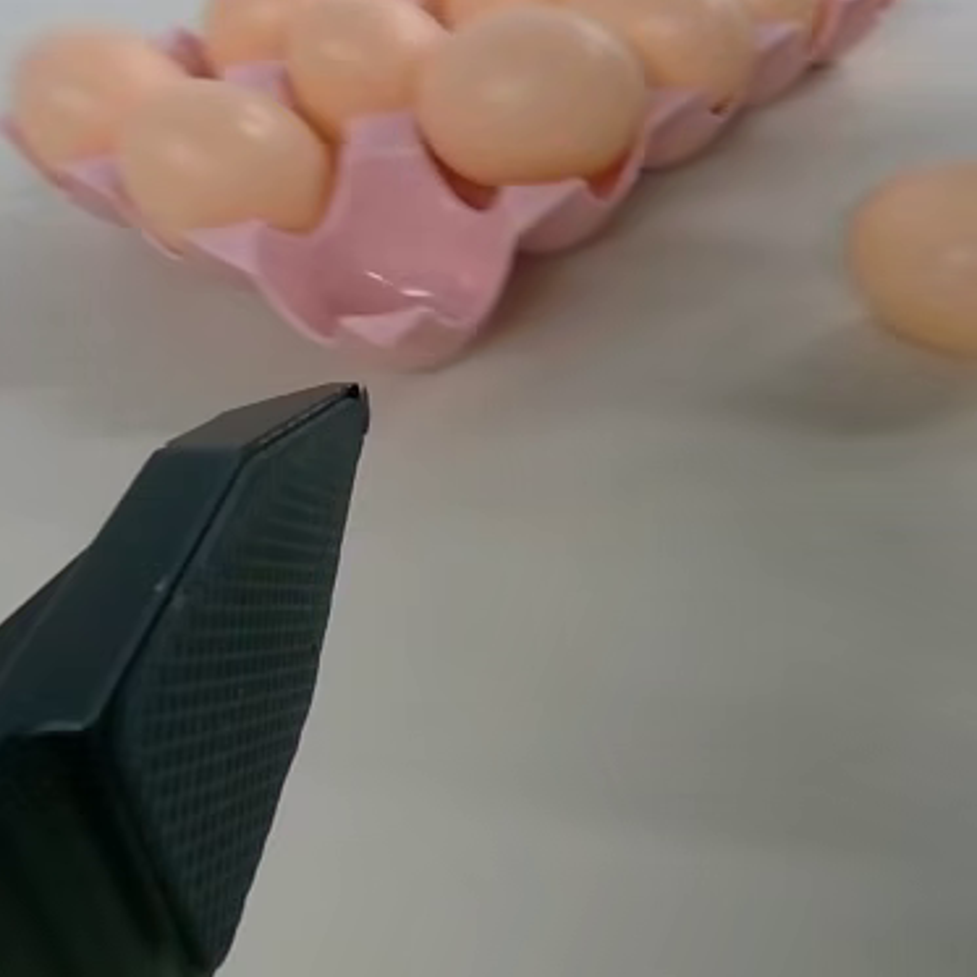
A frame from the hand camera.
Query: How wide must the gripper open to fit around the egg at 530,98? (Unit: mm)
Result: roughly 48 mm
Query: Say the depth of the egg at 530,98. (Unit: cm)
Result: The egg at 530,98 sits about 21.3 cm away.
